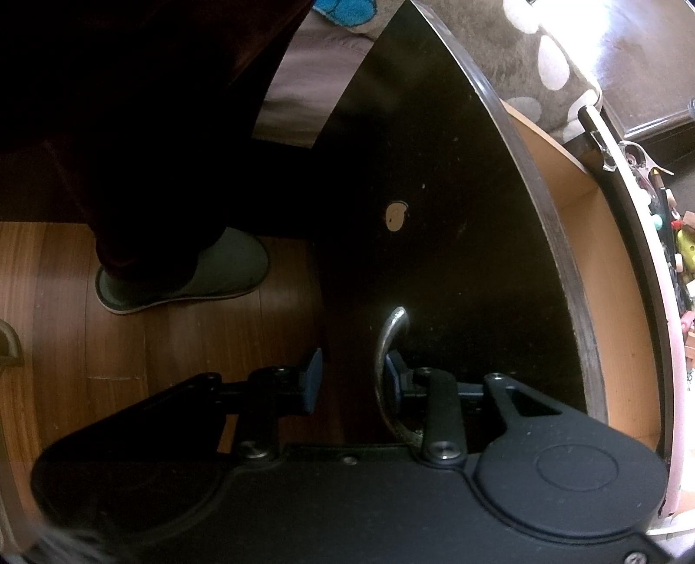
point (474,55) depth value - 26 centimeters
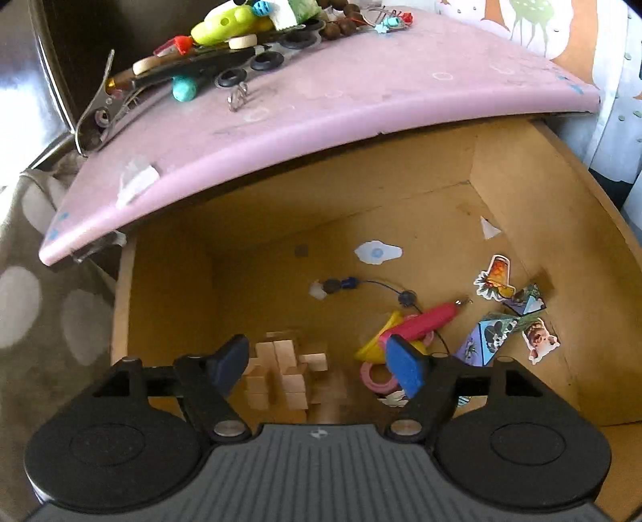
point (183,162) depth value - 15 centimeters
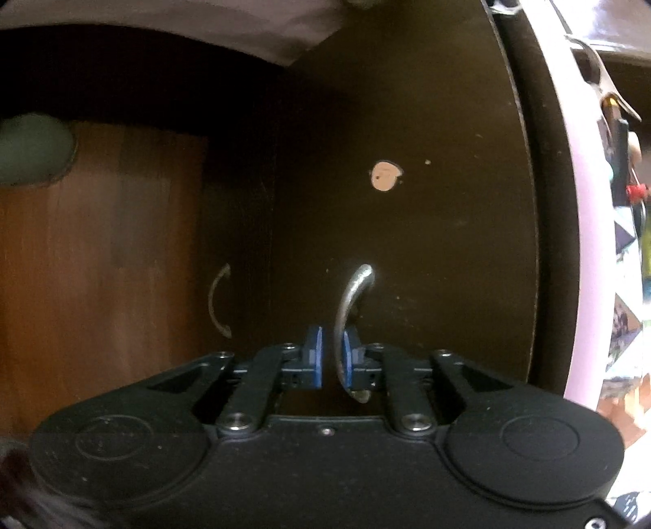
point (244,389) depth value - 7 centimeters
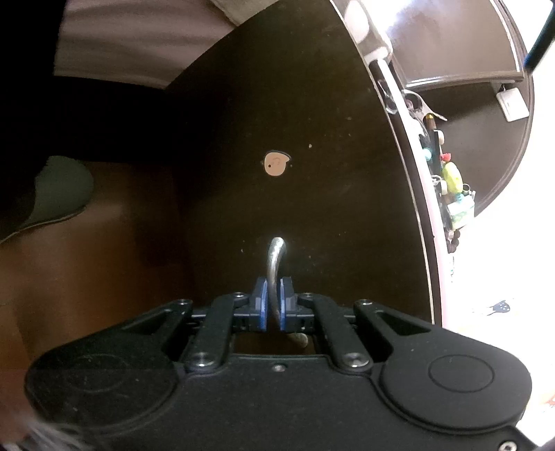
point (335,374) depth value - 5 centimeters
